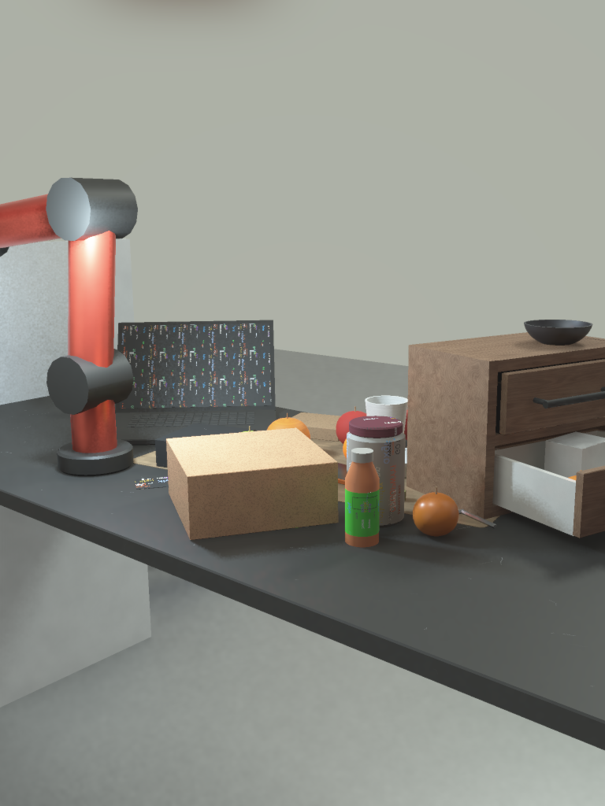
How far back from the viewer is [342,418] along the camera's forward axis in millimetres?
1624

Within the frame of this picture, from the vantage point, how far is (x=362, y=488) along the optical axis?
113.5 cm

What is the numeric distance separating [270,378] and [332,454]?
394 millimetres

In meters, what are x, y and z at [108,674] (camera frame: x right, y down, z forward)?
(-0.526, 0.737, 2.316)

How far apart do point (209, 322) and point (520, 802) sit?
124.1 centimetres

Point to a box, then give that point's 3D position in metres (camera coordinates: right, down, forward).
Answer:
(250, 482), at (-0.072, 0.111, 1.190)

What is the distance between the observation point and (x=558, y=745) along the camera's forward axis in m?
1.986

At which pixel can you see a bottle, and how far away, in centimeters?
[361,500], 113.8 centimeters

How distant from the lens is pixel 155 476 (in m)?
1.476

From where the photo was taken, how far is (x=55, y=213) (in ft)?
4.583

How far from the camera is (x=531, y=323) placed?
138.6 centimetres

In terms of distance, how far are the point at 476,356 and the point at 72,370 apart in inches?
26.51

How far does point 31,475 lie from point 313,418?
579 mm

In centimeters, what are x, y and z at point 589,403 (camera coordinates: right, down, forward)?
(43.7, 0.1, 130.2)

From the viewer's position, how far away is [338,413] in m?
5.303

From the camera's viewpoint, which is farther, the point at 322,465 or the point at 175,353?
the point at 175,353

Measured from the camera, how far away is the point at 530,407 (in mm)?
1239

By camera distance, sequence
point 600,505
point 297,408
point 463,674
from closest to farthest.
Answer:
point 463,674 → point 600,505 → point 297,408

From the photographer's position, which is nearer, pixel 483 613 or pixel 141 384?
pixel 483 613
